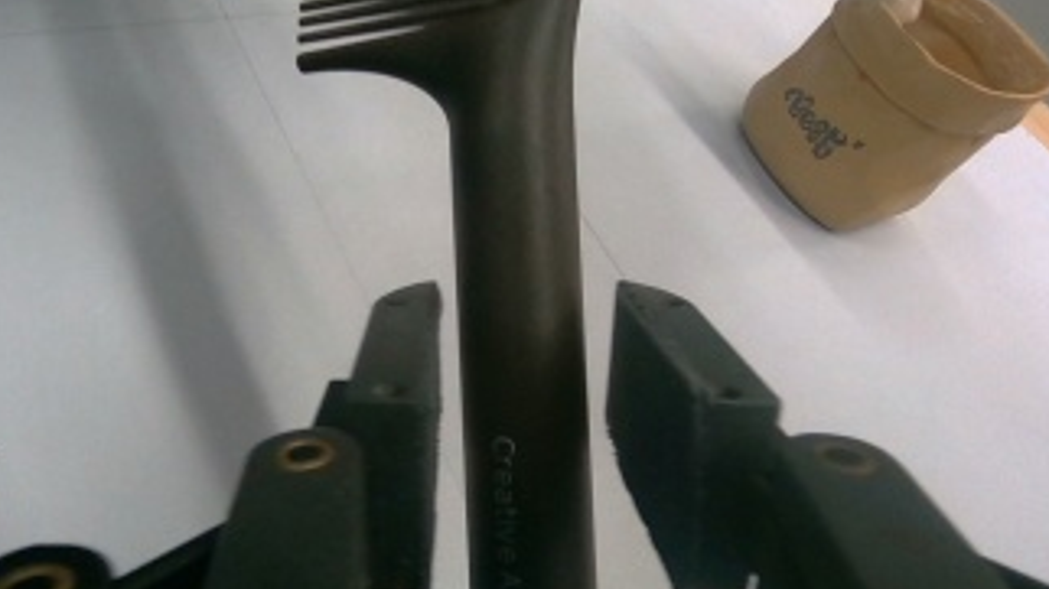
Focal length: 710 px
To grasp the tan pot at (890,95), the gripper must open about 7.2 cm.
